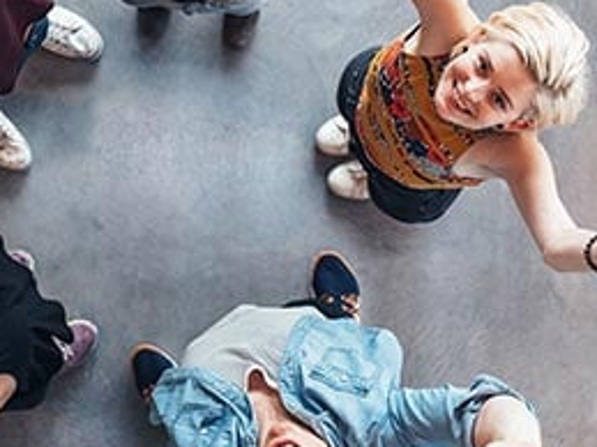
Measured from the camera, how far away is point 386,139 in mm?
3319

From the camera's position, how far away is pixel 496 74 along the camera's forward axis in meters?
2.83

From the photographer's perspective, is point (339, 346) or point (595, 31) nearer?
point (339, 346)

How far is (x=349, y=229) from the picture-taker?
4.22 meters

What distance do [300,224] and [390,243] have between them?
0.31 m

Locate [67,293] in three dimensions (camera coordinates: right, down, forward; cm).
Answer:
(-77, 24, 411)

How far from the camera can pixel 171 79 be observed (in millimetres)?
4209

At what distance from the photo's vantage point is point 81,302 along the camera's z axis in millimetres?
4106

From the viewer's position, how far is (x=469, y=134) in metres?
3.07

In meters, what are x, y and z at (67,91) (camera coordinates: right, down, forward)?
(-0.78, -0.45, 4.17)

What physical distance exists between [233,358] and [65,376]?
2.70ft

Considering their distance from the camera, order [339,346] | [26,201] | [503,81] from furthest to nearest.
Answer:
[26,201]
[339,346]
[503,81]

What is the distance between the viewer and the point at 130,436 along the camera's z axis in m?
4.07

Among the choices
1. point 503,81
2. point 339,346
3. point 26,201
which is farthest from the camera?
point 26,201

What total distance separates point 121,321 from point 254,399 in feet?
3.11

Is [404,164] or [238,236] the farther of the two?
[238,236]

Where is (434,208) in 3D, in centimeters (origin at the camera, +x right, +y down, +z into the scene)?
(39, -4, 364)

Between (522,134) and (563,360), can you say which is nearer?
(522,134)

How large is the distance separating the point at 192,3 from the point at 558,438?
72.7 inches

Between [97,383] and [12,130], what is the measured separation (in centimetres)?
88

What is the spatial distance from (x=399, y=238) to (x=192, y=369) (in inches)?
41.3

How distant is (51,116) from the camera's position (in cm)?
416

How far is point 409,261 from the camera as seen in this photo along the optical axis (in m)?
4.23
